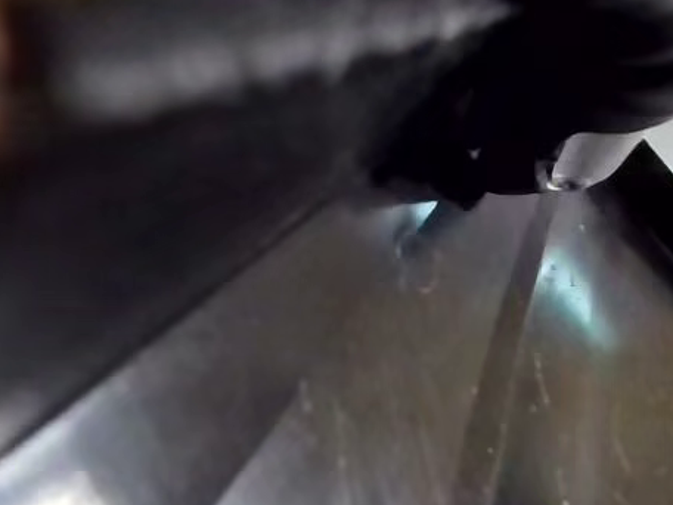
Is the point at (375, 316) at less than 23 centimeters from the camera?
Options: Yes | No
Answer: Yes
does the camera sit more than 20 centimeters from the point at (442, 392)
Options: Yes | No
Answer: No
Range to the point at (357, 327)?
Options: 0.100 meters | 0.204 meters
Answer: 0.100 meters
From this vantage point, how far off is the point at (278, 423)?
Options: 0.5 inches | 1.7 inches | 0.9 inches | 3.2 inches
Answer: 3.2 inches
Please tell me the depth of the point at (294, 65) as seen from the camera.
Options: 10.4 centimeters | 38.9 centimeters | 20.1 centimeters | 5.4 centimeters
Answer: 10.4 centimeters
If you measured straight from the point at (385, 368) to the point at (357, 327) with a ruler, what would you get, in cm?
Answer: 1.1 centimeters
